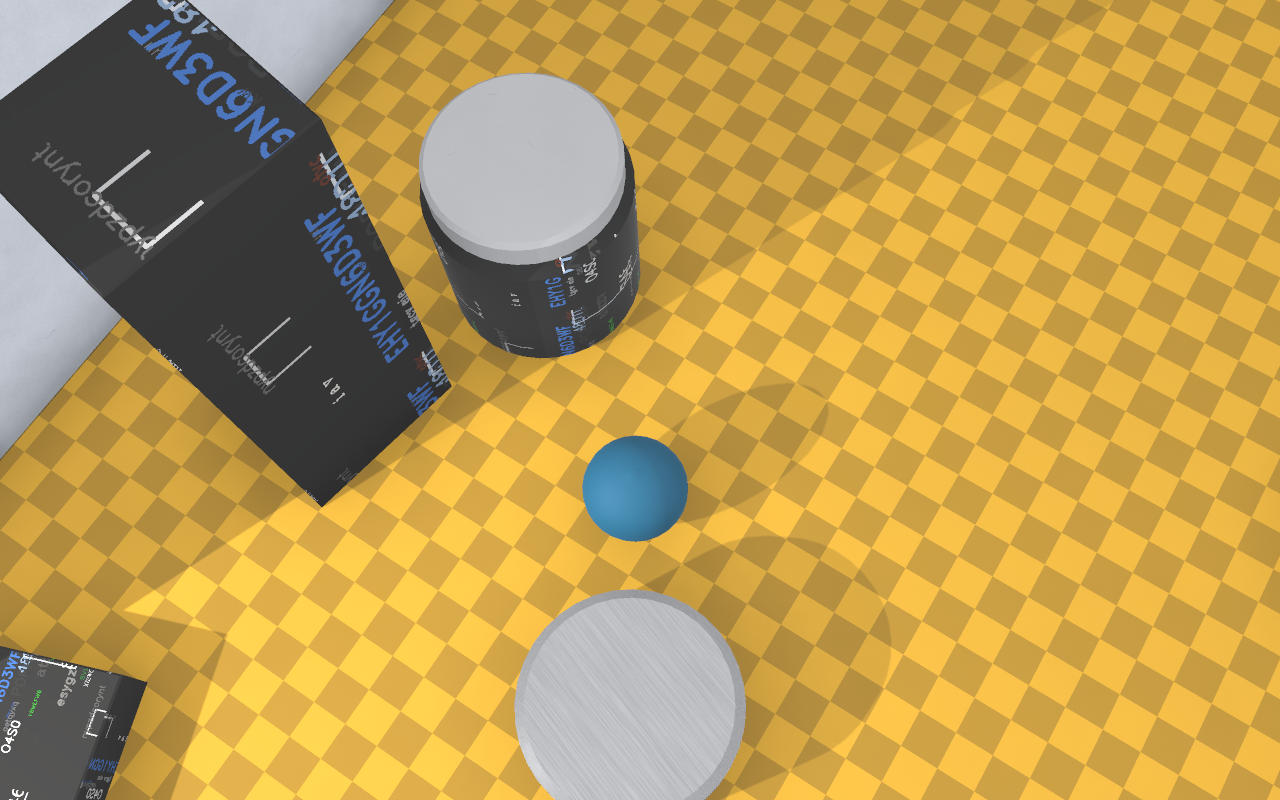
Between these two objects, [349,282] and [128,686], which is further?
[128,686]

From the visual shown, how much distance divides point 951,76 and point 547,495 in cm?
27.9

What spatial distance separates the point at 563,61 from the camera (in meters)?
0.568

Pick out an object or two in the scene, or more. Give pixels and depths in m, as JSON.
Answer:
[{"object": "box", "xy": [222, 236], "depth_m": 0.323}, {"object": "ball", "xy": [635, 488], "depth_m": 0.448}]

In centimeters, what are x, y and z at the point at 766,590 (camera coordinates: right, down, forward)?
(5.1, 7.7, 47.4)

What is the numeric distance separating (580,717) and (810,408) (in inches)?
6.50

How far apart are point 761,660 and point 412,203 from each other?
260 mm

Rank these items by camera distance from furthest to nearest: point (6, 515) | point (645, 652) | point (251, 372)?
1. point (6, 515)
2. point (645, 652)
3. point (251, 372)

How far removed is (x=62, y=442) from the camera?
50.6 cm

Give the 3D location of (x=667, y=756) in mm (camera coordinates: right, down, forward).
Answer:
(10, 127, 419)

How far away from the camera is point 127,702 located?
1.490ft

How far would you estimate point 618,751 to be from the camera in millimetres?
420

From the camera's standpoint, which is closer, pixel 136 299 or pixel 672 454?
pixel 136 299

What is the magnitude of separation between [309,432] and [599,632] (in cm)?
13.2

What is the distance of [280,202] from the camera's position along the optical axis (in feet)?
1.090

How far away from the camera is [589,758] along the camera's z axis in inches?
16.51

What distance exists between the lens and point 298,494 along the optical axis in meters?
0.494

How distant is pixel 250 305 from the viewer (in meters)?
0.355
